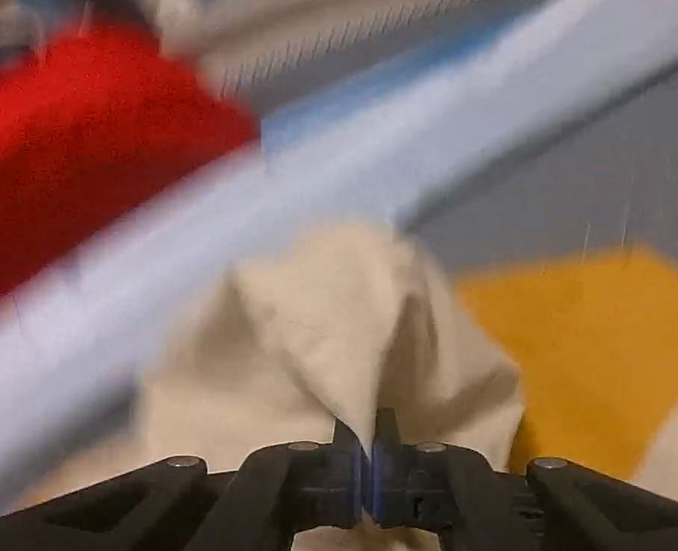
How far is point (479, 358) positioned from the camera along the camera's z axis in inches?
8.08

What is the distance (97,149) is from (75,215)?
0.073 metres

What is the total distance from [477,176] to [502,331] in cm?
23.0

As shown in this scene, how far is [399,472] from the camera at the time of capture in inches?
4.10

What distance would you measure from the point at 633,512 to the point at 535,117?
1.869ft

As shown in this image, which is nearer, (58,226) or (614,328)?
(614,328)

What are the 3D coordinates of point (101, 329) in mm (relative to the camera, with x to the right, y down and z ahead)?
(-212, 47, 462)

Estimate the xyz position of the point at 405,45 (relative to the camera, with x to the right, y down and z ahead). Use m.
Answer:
(0.118, -0.418, 0.942)

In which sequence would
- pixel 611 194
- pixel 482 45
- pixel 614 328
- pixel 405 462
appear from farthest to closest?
1. pixel 482 45
2. pixel 611 194
3. pixel 614 328
4. pixel 405 462

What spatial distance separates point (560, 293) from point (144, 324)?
13.33 inches

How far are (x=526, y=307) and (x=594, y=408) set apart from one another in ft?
0.352

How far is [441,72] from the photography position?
2.324 feet

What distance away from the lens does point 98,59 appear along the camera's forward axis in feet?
1.792

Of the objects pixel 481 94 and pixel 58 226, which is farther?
pixel 481 94

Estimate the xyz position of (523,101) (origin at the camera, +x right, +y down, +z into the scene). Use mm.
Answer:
(215, -207, 604)

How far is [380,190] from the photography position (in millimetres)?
532

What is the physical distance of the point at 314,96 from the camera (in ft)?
2.718

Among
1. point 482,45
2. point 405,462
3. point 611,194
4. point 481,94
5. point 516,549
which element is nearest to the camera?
point 516,549

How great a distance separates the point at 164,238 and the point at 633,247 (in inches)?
16.66

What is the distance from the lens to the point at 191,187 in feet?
1.868

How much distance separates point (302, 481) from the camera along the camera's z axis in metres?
0.102

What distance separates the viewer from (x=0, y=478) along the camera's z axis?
1.296 feet

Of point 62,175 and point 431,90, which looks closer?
point 62,175
